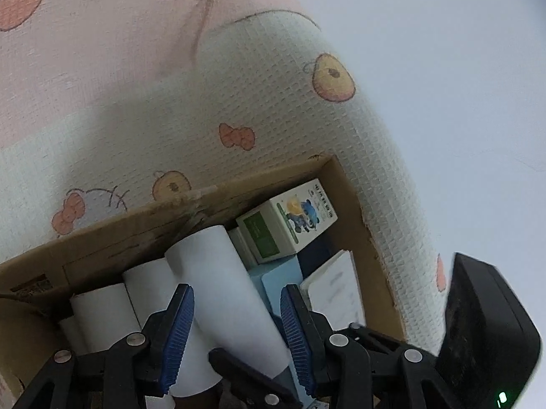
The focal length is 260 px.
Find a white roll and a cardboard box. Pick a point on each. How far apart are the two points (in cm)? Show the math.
White roll: at (231, 313), depth ≈ 14.4 cm
Cardboard box: at (291, 219), depth ≈ 19.7 cm
Gap in the image plane ≈ 7.1 cm
Depth gap = 19.7 - 14.4 = 5.3 cm
Straight-line distance = √(gap in the image plane² + depth gap²) = √(7.1² + 5.3²) = 8.9 cm
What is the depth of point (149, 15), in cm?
23.6
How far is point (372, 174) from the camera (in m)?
0.223
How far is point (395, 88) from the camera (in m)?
0.255
